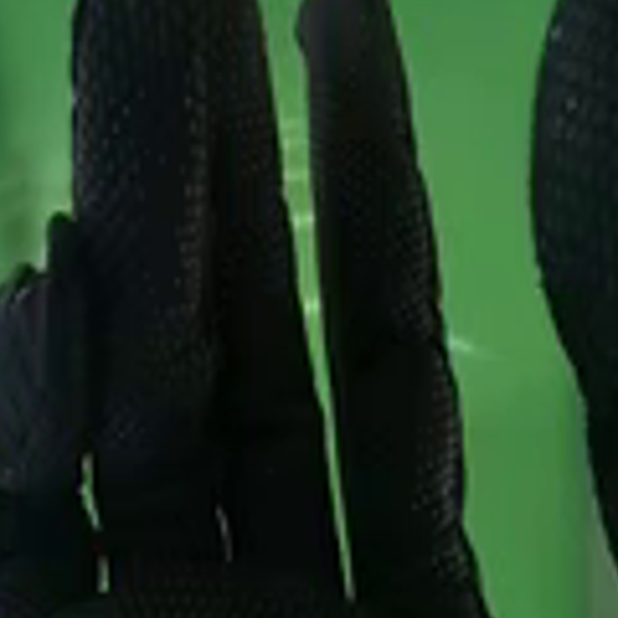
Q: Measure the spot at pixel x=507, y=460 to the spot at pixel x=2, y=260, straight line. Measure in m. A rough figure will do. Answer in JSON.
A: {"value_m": 1.1}
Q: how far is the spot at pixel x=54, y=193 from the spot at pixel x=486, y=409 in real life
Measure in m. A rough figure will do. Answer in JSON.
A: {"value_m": 0.9}
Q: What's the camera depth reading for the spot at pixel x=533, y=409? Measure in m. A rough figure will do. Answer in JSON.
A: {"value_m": 1.3}
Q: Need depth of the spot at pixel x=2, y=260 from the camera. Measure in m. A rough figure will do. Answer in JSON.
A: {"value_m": 1.2}
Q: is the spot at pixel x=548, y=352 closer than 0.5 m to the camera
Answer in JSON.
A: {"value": false}
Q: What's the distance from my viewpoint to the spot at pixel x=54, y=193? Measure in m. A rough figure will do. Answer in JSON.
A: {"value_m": 1.1}
